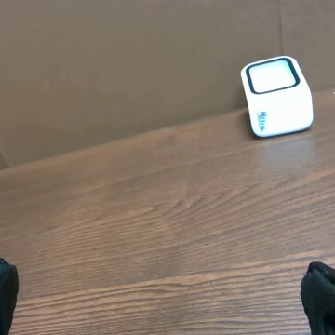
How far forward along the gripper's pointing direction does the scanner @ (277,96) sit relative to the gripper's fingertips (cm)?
Roughly 37.6 centimeters ahead of the tips.
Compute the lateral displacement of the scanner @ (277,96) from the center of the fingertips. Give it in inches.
My estimate is 7.0 inches right.
